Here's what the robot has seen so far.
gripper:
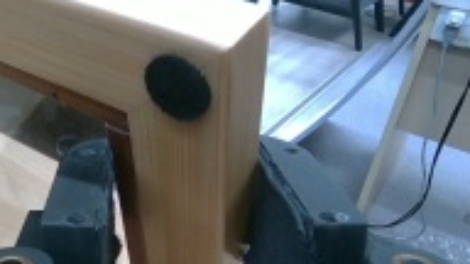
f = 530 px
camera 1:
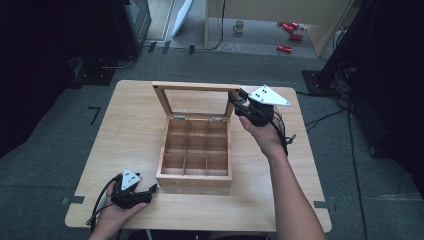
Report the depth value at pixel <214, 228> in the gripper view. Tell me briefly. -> Somewhere near 0.089m.
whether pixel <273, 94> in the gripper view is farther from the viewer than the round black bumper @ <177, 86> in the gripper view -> Yes.
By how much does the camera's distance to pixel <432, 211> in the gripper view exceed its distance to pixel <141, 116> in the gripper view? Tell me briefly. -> About 1.776m.
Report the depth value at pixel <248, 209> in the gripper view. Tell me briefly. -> I'd say 0.094m.
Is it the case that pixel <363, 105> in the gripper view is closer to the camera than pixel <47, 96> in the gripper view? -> No.
